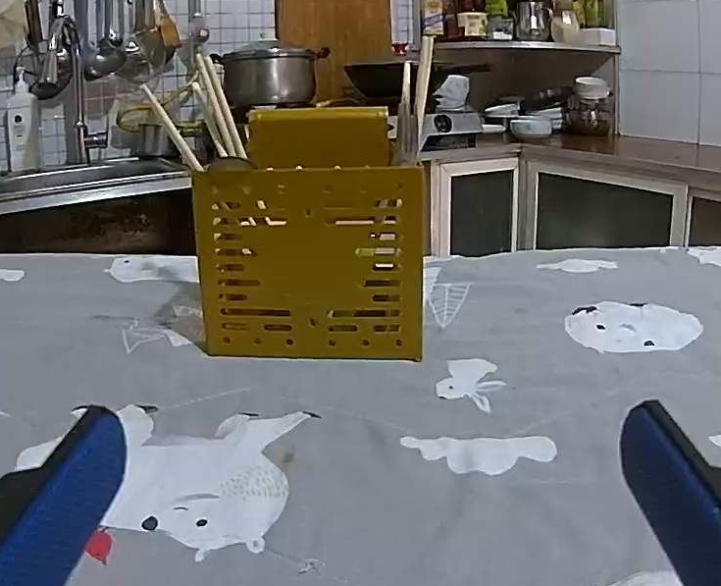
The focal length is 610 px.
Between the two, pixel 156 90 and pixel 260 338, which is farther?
pixel 156 90

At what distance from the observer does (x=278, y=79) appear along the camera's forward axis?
144.3 centimetres

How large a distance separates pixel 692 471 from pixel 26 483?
0.331 feet

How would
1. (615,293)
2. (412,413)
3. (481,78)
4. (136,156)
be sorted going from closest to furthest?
(412,413)
(615,293)
(136,156)
(481,78)

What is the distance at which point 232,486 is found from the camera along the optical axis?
27.9cm

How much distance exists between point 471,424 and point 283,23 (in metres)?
1.746

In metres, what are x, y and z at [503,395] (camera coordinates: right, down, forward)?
(0.086, 0.062, 0.355)

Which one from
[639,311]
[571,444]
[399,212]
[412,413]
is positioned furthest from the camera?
[639,311]

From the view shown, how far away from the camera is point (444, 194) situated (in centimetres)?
158.7

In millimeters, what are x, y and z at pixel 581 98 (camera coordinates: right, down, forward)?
(775, -667, 1937)

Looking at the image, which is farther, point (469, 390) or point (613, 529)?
point (469, 390)

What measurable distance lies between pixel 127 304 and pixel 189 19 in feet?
4.645

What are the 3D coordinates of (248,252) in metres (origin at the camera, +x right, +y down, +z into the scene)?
(-0.075, -0.026, 0.399)

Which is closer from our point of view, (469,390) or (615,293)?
(469,390)

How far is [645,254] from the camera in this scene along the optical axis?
592mm

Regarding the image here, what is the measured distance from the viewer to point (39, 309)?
0.485 metres

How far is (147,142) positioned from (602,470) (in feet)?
5.094

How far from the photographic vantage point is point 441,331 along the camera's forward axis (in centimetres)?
44.7

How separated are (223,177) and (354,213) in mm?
89

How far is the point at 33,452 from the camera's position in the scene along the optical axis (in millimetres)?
292

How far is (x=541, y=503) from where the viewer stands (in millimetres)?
259

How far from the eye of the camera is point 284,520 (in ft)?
0.837

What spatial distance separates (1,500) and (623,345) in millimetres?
411
